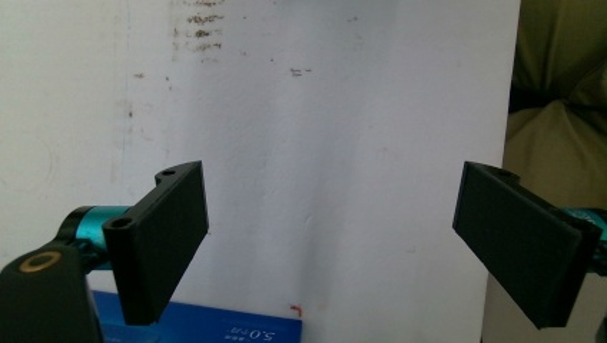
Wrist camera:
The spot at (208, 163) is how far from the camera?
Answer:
251 millimetres
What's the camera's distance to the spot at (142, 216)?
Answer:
69 millimetres
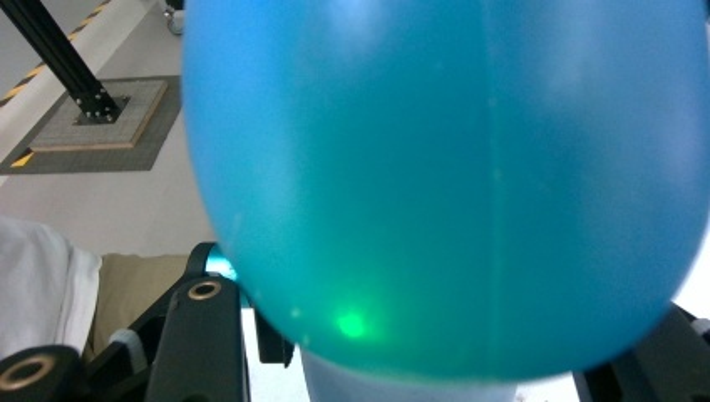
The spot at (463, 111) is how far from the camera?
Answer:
45 millimetres
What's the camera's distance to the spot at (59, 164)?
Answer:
1186 millimetres
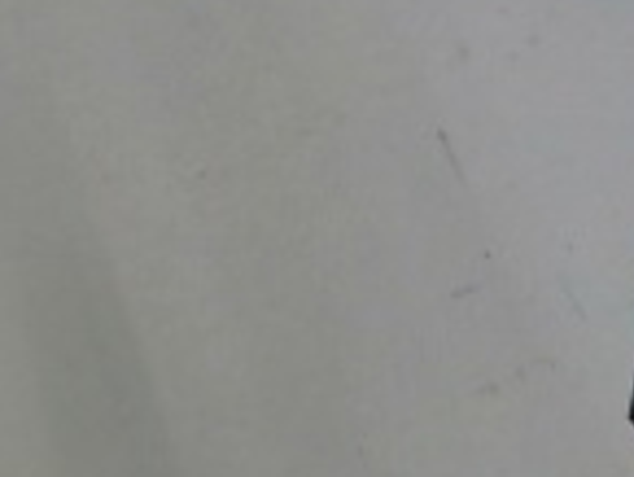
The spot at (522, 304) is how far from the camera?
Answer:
290 millimetres
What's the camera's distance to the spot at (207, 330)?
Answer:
266 millimetres
